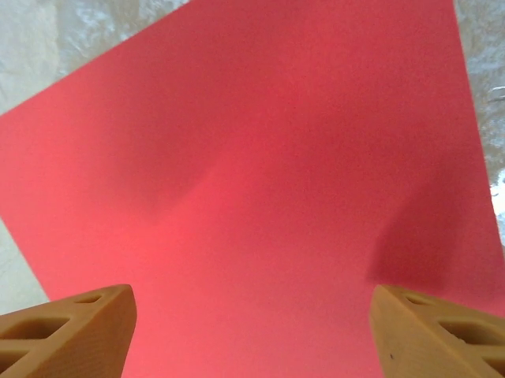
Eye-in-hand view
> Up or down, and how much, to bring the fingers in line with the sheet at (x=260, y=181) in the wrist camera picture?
2.7cm up
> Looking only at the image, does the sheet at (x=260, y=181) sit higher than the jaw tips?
Yes
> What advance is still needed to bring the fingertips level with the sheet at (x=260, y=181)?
About 2.5cm
